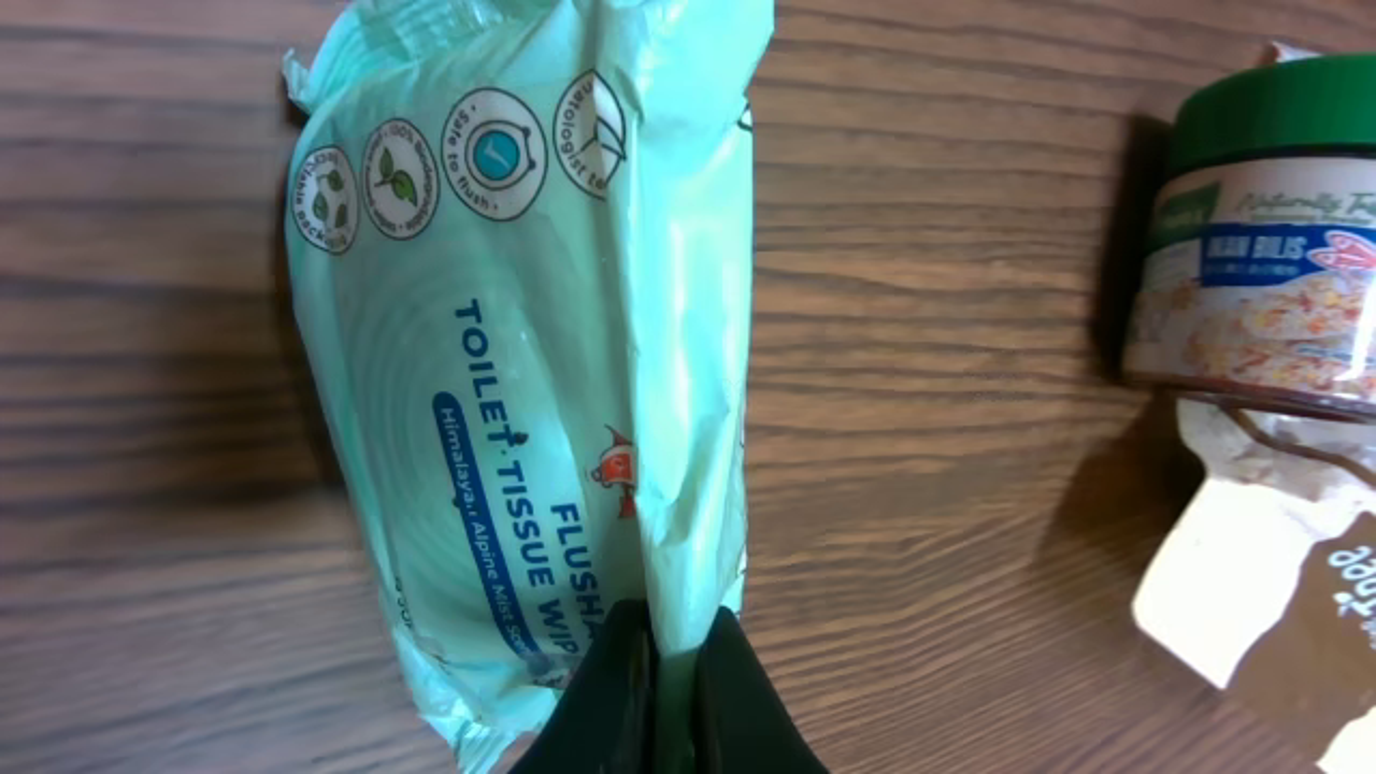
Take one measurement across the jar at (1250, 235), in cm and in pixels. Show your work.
Actual size: about 8.9 cm
Opposite edges: (1250, 72), (1250, 405)
Size in pixels = 405 - 72 = 333 px
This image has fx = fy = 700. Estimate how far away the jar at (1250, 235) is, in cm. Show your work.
Distance = focal length * actual size / size in pixels = 700 * 8.9 / 333 = 18.7 cm
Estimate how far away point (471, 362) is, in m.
0.09
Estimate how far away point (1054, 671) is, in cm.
23.1
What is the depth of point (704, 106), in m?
0.08
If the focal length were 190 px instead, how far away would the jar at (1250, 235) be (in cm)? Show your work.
Distance = focal length * actual size / size in pixels = 190 * 8.9 / 333 = 5.1 cm
